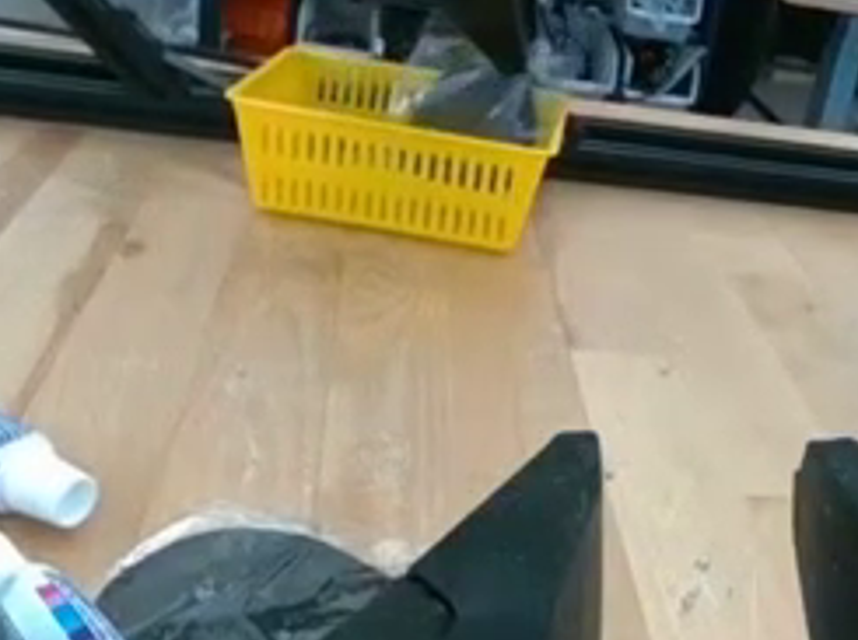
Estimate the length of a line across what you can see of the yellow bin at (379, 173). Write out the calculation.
True span ≈ 13.8 cm
Edges: (238, 119), (542, 173)
Span in pixels = √((542 − 238)² + (173 − 119)²) = 309 px
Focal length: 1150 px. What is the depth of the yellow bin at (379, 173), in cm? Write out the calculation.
Depth = focal length × true span / span in pixels = 1150 × 13.8 / 309 = 51.4 cm
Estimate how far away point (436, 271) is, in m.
0.51
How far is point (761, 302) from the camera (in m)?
0.54
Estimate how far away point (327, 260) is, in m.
0.51
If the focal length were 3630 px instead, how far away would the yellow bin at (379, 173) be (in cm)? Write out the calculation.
Depth = focal length × true span / span in pixels = 3630 × 13.8 / 309 = 162.1 cm
